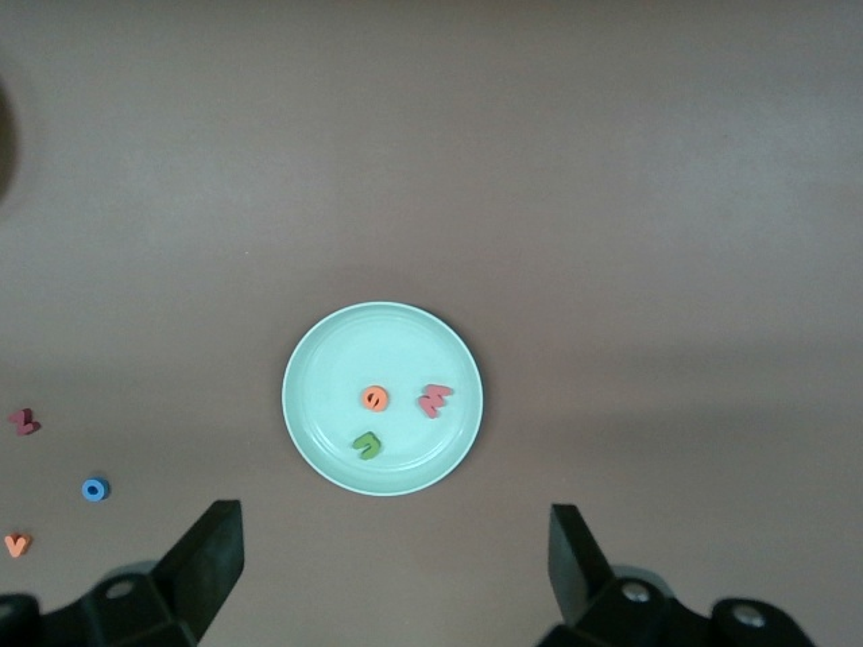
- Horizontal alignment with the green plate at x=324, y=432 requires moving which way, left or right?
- left
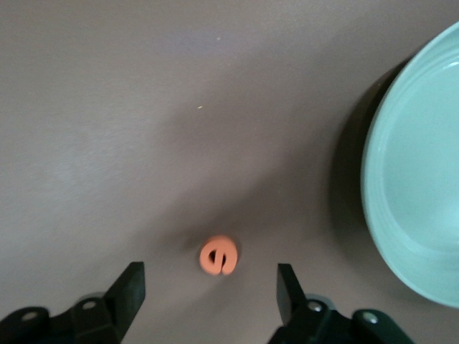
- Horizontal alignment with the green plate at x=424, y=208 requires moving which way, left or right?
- right
